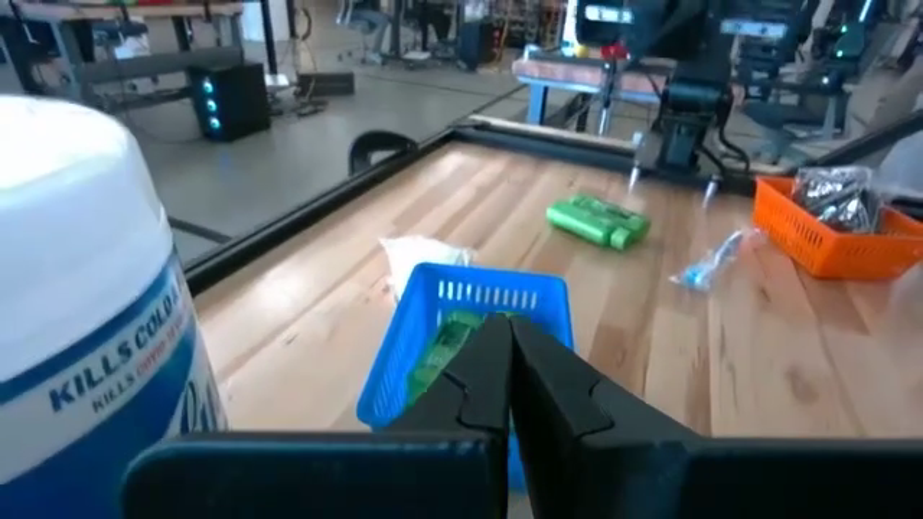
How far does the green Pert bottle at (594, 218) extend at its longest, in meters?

The actual length of the green Pert bottle at (594, 218) is close to 0.106 meters.

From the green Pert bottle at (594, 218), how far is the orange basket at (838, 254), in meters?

The segment joining the green Pert bottle at (594, 218) and the orange basket at (838, 254) has a length of 0.240 meters.

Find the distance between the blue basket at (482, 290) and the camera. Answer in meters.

The depth of the blue basket at (482, 290) is 0.353 meters.

